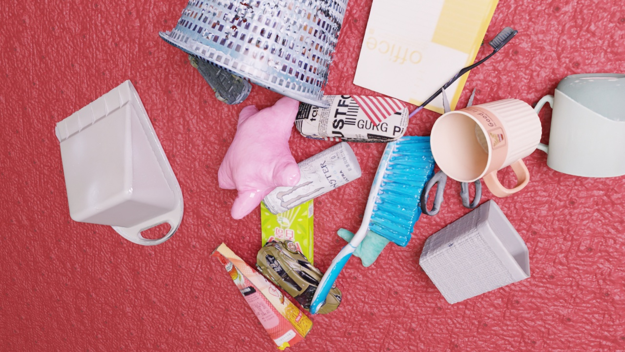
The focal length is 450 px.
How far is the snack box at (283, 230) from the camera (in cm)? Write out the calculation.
Edges: (310, 200), (310, 263)
True span ≈ 10.5 cm
Apparent span = 263 − 200 = 63 px
Depth = focal length × true span / apparent span = 450 × 10.5 / 63 = 75.0 cm
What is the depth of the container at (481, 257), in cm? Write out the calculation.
Edges: (433, 284), (518, 233)
True span ≈ 13.4 cm
Apparent span = √((518 − 433)² + (284 − 233)²) = 99 px
Depth = focal length × true span / apparent span = 450 × 13.4 / 99 = 60.9 cm
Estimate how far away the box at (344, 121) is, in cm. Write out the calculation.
Edges: (296, 116), (408, 120)
True span ≈ 15.6 cm
Apparent span = √((408 − 296)² + (120 − 116)²) = 112 px
Depth = focal length × true span / apparent span = 450 × 15.6 / 112 = 62.7 cm
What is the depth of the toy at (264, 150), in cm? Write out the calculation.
Edges: (247, 105), (246, 215)
True span ≈ 15.9 cm
Apparent span = √((247 − 246)² + (215 − 105)²) = 110 px
Depth = focal length × true span / apparent span = 450 × 15.9 / 110 = 65.0 cm
